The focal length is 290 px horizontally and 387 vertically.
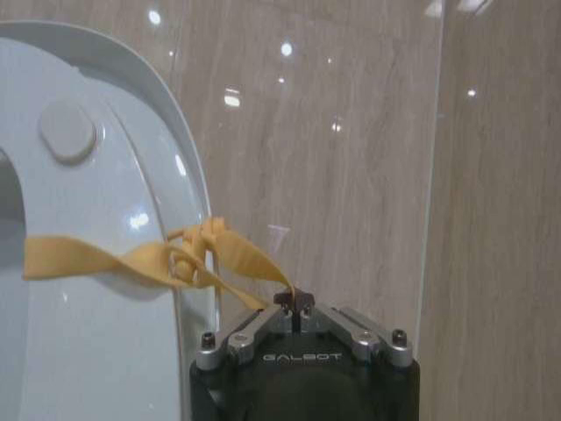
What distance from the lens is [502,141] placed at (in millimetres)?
380

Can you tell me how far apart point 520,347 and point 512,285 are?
0.175ft

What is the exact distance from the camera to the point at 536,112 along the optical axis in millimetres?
335

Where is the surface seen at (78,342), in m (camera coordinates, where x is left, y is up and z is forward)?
(0.110, -0.052, 0.149)

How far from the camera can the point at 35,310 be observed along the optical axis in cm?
15.0

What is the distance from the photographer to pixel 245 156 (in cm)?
48.4

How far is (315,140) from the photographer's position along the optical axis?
499 mm

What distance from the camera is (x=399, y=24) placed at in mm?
546

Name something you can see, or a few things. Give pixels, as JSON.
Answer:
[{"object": "tie", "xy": [184, 258]}]

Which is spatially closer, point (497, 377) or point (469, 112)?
point (497, 377)

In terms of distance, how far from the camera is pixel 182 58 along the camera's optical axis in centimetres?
49.6

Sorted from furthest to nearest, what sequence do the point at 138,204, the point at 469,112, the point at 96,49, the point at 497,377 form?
the point at 469,112 > the point at 497,377 > the point at 96,49 > the point at 138,204

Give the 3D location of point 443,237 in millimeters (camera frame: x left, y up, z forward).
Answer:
(-270, -32, 479)

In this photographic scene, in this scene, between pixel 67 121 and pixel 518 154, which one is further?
pixel 518 154

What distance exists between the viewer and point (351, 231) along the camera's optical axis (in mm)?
482

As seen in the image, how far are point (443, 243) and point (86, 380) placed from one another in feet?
1.631

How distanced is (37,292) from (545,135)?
47.4 centimetres

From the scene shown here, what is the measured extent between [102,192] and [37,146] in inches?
2.15
